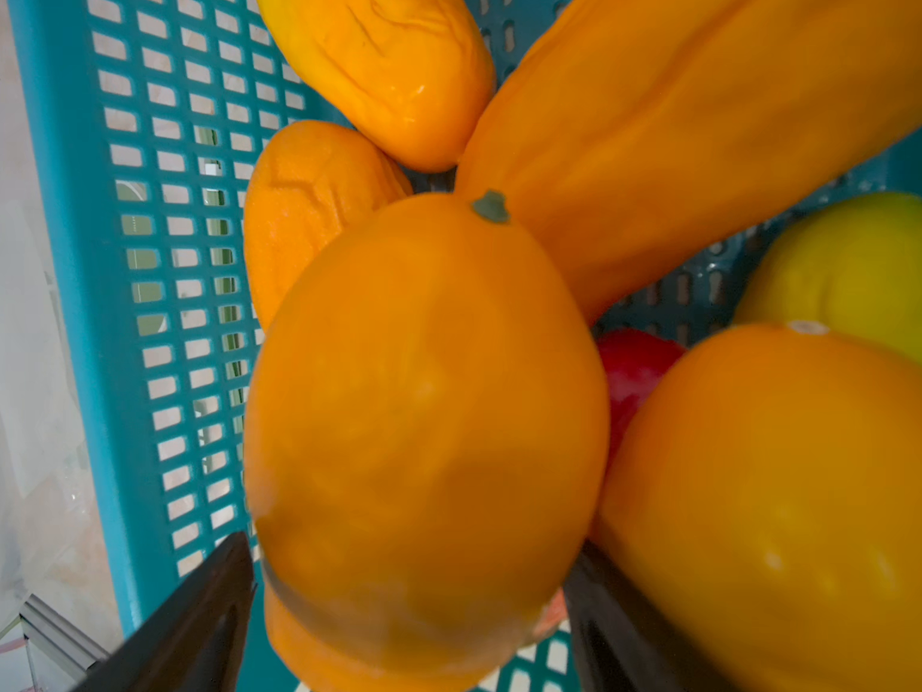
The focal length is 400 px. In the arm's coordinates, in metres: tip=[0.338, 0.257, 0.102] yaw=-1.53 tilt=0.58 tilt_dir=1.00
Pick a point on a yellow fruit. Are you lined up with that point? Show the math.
Yellow fruit: at (871, 281)
Where the gripper would land: (415, 561)
Error right in the picture ≈ 0.086 m
Error up in the picture ≈ 0.063 m
Picture right, in the arm's axes = (cos(yaw), sin(yaw)) = (cos(-1.53), sin(-1.53)) = (0.041, -0.999)
Picture up, in the arm's axes = (-sin(yaw), cos(yaw)) = (0.999, 0.041)
Move = error right × picture right + error up × picture up = 0.086 × (0.041, -0.999) + 0.063 × (0.999, 0.041) = (0.066, -0.083) m
Goal = tip + move = (0.338, 0.257) + (0.066, -0.083) = (0.404, 0.174) m
Length of the move = √(0.066² + (-0.083)²) = 0.106 m
Lined up (within 0.02 m)? 0.106 ≥ 0.02, so no
